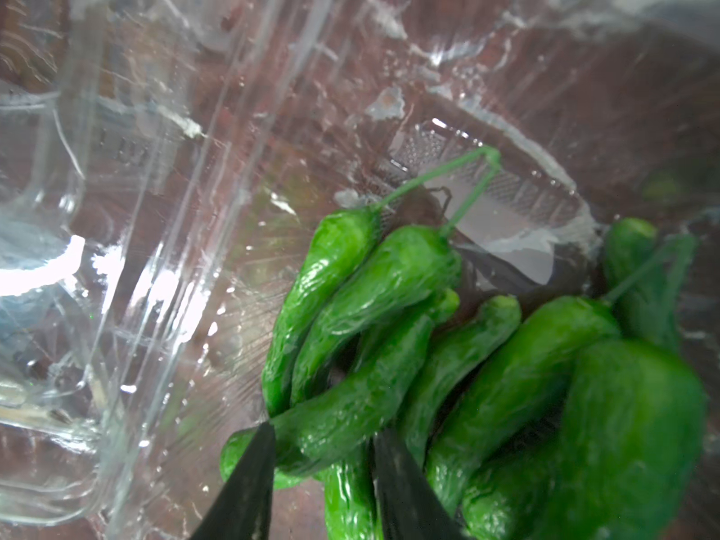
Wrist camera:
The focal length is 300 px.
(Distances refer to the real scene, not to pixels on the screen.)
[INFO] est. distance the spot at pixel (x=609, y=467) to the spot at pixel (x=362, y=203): 3.6 in.
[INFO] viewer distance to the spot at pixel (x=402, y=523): 2.5 in.
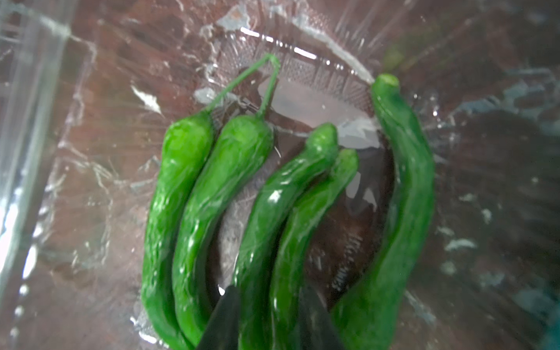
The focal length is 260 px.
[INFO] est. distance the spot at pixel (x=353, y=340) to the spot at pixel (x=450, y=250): 2.1 in.
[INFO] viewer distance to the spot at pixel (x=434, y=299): 4.6 in.
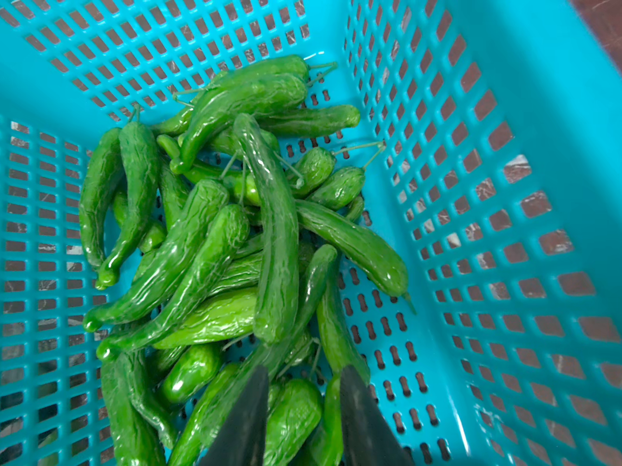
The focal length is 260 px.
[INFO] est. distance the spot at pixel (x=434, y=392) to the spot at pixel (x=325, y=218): 4.7 in.
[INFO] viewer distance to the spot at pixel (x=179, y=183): 7.5 in.
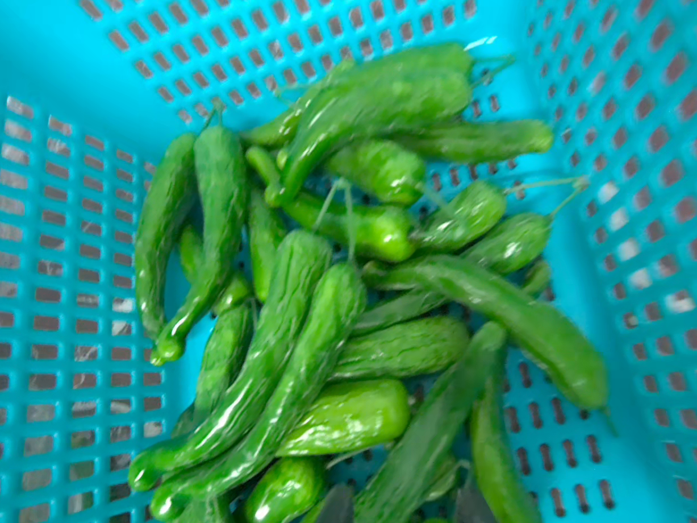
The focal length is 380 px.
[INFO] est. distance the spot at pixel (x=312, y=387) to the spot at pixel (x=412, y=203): 3.2 in.
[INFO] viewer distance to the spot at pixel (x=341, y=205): 6.9 in.
